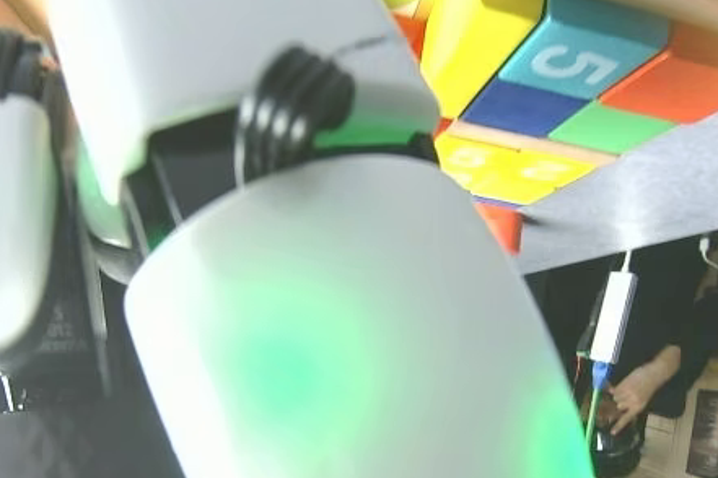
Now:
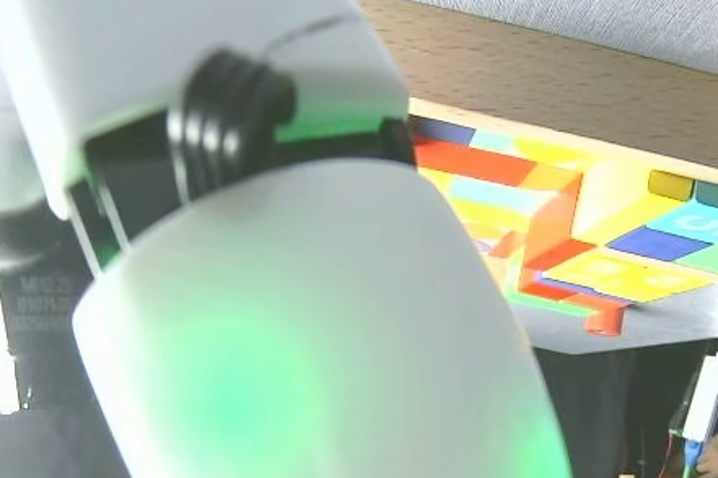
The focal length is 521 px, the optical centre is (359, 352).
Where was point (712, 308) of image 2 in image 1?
[612, 217]
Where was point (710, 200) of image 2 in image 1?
[570, 17]
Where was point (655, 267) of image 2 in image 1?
[528, 149]
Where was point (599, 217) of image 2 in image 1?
[438, 63]
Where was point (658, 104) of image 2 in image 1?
out of view
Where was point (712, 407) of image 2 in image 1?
[618, 327]
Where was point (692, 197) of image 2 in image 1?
[547, 14]
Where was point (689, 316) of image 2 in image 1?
[590, 228]
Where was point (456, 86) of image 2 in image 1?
out of view
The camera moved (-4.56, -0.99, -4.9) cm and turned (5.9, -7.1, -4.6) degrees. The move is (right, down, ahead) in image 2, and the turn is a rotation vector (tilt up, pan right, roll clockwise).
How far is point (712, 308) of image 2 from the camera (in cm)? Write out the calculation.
Same point in image 1: (612, 217)
Lens distortion: too large to triangulate
Depth by eye ≈ 40.7 cm
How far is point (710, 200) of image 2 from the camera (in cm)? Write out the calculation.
Same point in image 1: (570, 17)
Lens distortion: too large to triangulate
Depth by eye ≈ 16.0 cm
